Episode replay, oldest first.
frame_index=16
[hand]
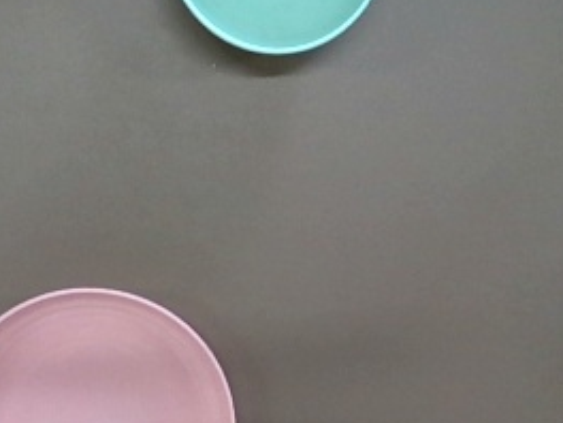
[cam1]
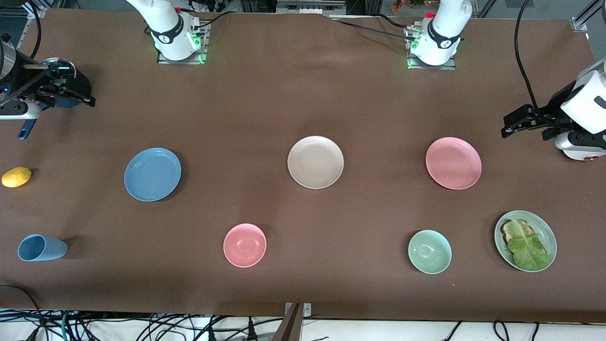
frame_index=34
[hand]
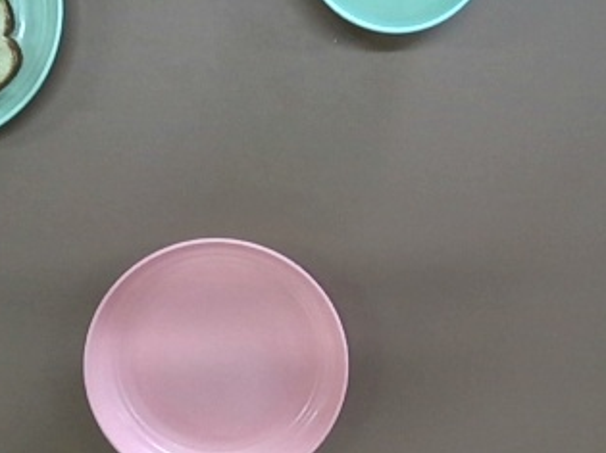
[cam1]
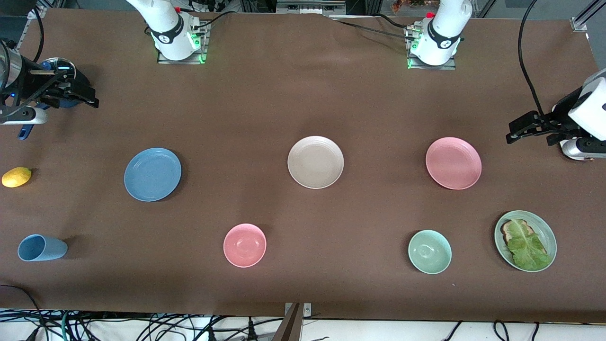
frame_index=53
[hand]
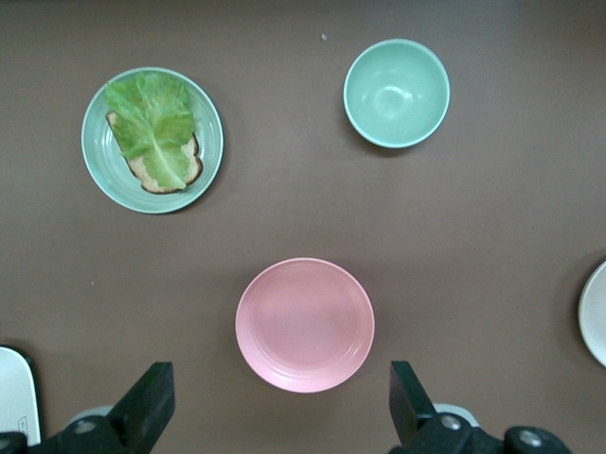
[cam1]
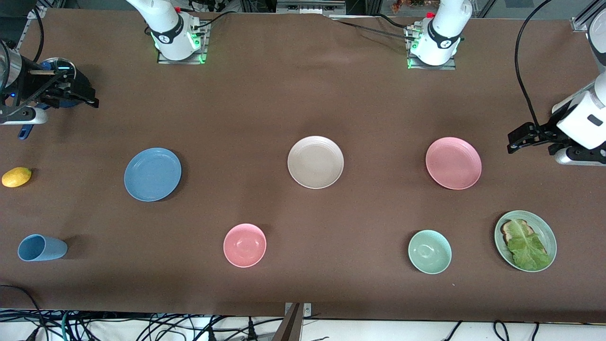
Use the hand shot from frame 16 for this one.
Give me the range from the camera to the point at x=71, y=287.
I'd say 56.1cm.
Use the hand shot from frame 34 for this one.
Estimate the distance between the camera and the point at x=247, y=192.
Roughly 57.2cm from the viewpoint.
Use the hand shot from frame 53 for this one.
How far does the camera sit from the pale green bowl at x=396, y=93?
Its depth is about 50.4cm.
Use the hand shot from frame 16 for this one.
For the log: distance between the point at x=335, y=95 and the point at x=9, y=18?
Straight line: 22.6cm.
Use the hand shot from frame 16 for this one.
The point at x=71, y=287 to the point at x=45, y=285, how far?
It comes to 1.8cm.
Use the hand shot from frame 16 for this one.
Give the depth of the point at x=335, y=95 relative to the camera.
58.4cm or so.
